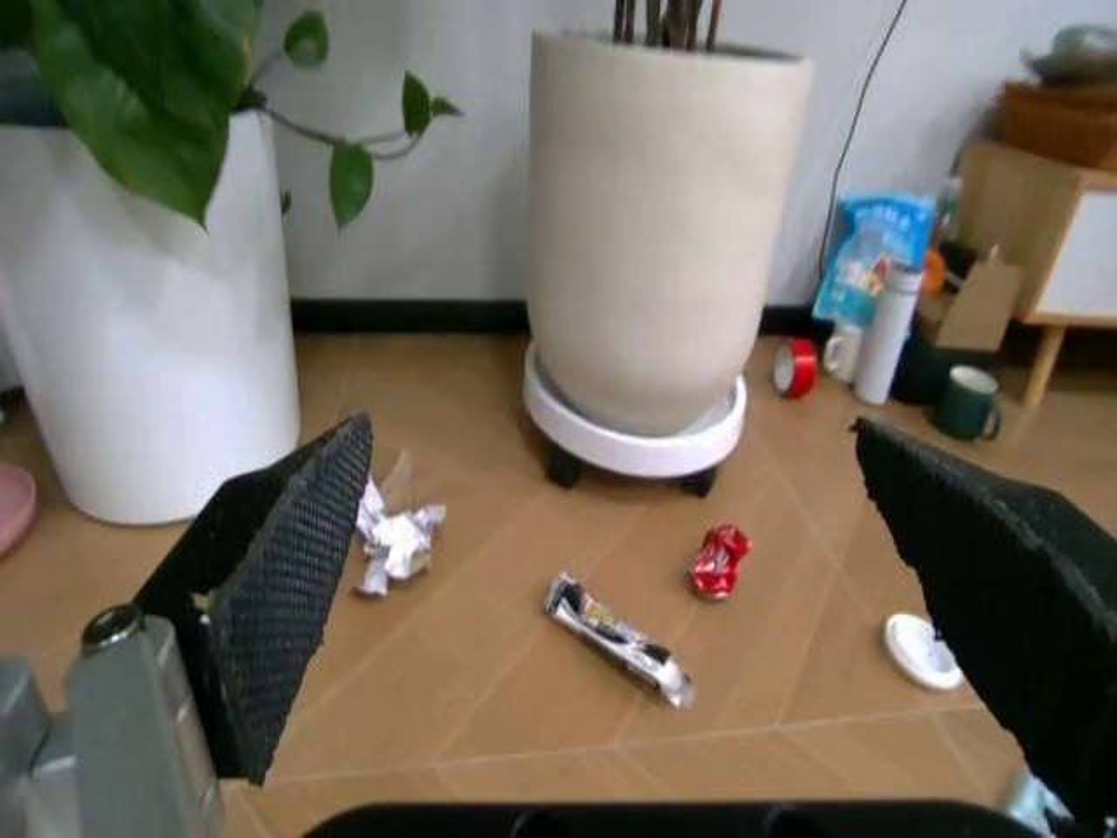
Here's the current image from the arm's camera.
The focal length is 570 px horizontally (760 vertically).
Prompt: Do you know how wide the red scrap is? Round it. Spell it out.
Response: six centimetres

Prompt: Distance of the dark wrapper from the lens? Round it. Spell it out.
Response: sixty-nine centimetres

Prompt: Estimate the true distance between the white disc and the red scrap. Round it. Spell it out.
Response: twenty-seven centimetres

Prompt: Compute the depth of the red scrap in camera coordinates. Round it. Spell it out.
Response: seventy-nine centimetres

